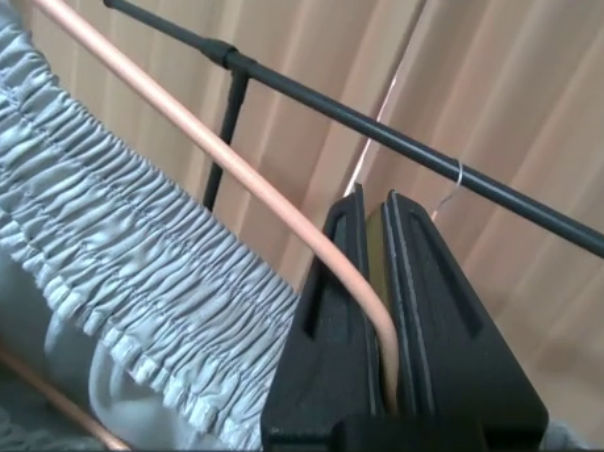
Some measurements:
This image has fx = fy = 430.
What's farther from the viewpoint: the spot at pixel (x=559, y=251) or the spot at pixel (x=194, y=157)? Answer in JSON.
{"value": "spot at pixel (x=194, y=157)"}
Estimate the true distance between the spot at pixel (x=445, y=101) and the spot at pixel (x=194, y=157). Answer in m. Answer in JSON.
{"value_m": 0.534}
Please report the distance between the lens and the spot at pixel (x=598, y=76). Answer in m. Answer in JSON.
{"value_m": 0.534}
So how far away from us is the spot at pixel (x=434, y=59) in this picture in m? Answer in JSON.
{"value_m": 0.620}
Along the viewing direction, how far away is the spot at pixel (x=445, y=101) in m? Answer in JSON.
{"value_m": 0.635}
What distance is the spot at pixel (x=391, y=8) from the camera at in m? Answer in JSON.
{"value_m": 0.620}
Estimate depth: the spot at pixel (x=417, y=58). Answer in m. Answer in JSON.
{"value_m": 0.632}
